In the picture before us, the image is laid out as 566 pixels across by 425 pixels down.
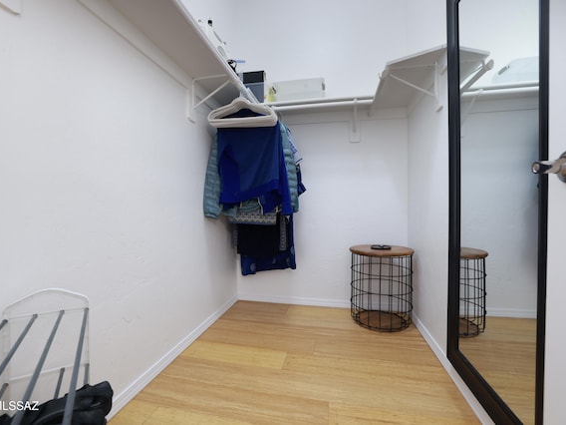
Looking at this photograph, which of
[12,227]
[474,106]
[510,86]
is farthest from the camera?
[474,106]

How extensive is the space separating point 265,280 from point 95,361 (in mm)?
1563

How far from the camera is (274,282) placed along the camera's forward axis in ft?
7.74

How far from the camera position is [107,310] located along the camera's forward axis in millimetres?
980

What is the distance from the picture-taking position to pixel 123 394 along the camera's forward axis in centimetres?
105

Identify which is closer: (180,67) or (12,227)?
(12,227)

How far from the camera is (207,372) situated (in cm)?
132

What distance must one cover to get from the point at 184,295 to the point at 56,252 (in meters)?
0.85

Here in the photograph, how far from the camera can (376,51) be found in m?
2.23

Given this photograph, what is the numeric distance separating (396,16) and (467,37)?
143 cm

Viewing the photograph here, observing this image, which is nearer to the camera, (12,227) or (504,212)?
(12,227)

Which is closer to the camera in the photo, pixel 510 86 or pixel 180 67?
pixel 510 86

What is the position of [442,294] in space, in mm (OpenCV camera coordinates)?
(935, 483, 1437)

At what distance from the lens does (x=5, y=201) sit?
655mm

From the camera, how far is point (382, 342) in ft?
5.46

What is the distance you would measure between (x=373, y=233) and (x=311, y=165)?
2.82ft

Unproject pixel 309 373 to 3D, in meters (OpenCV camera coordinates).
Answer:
(0.14, 0.91, 1.34)

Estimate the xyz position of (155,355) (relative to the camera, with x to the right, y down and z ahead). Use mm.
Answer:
(-706, 790, 1269)

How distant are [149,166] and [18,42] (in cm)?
62

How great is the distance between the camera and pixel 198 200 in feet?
5.57

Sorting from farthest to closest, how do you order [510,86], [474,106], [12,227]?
[474,106]
[510,86]
[12,227]

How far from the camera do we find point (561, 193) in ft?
2.33

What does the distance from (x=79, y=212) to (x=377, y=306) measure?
2282mm
